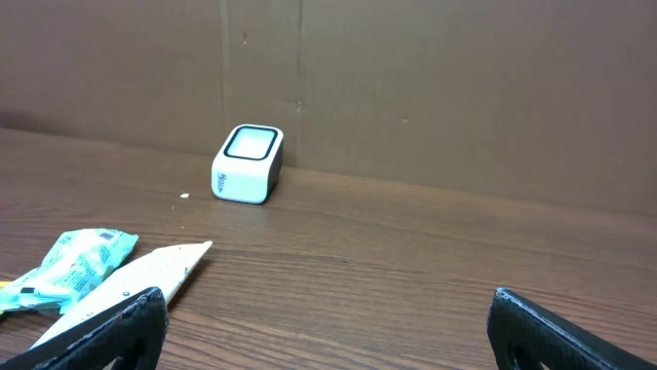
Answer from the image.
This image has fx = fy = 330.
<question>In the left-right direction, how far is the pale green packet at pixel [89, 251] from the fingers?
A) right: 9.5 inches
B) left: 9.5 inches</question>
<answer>B)</answer>
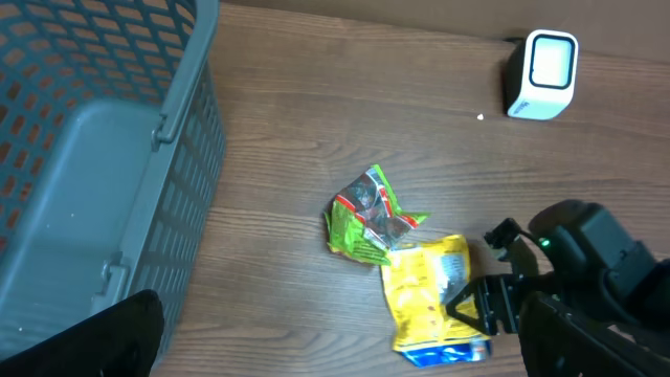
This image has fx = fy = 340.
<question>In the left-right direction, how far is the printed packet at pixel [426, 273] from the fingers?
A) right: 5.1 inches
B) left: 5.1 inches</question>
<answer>A)</answer>
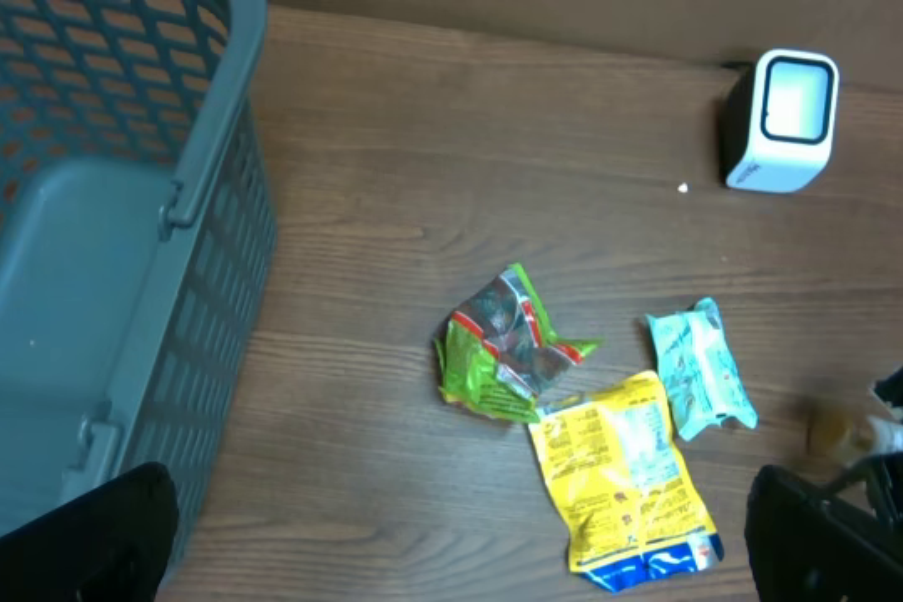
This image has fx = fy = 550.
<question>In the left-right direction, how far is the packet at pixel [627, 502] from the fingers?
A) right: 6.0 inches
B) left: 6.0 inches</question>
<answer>A)</answer>
